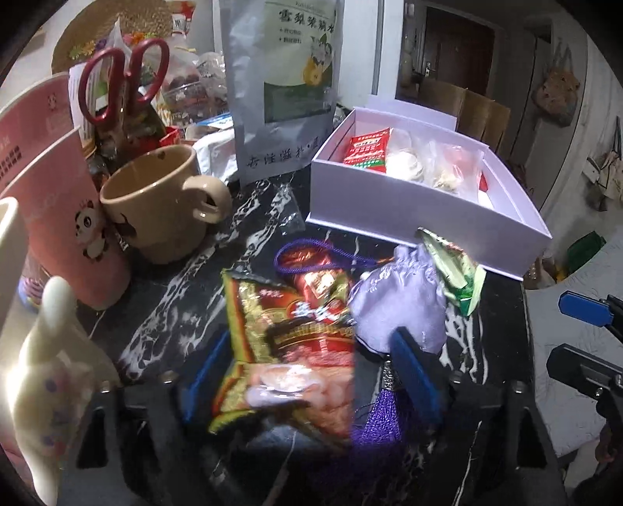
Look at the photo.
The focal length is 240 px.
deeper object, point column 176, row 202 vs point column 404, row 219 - point column 404, row 219
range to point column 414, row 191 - 15.2 cm
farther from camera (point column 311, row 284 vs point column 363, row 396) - point column 311, row 284
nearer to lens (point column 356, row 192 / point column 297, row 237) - point column 356, row 192
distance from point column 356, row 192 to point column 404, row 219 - 4.3 cm
